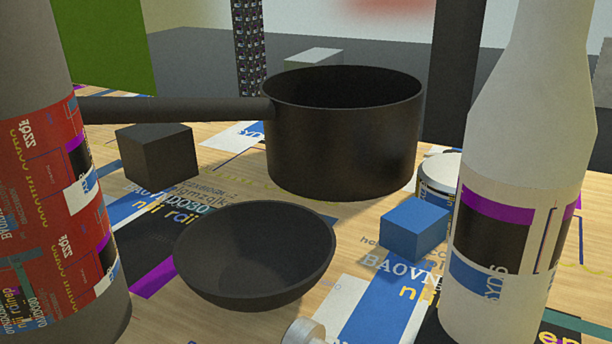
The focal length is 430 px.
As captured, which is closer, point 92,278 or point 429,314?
point 92,278

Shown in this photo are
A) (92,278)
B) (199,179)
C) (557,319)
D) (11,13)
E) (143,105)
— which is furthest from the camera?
(199,179)

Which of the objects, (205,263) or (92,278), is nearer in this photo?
(92,278)

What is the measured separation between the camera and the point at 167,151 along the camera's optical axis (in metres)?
0.441

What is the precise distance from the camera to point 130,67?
248.7 cm

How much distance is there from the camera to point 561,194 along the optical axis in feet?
0.683

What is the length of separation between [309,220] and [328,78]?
0.809ft

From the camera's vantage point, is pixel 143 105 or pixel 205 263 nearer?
pixel 205 263

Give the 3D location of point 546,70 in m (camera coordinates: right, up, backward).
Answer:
(0.107, 0.045, -0.192)

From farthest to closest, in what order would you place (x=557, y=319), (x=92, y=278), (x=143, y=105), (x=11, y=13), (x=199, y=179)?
(x=199, y=179) → (x=143, y=105) → (x=557, y=319) → (x=92, y=278) → (x=11, y=13)

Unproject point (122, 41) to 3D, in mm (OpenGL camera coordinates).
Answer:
(-1018, 726, -2406)

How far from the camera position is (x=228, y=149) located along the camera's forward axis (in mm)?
543

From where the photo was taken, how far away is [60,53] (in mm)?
218

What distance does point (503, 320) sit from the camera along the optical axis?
0.803 ft

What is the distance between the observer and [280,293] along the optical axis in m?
0.257

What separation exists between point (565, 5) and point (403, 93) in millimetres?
309

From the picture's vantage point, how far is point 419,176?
401mm

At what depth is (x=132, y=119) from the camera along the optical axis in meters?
0.344

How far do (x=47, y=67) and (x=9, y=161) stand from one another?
0.047 meters

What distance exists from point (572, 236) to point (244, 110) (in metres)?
0.301

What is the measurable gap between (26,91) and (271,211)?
19.7 cm

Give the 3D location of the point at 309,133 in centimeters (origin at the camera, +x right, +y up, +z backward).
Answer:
(0.3, 3.5, -39.5)

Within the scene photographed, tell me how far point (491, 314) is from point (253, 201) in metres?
0.191
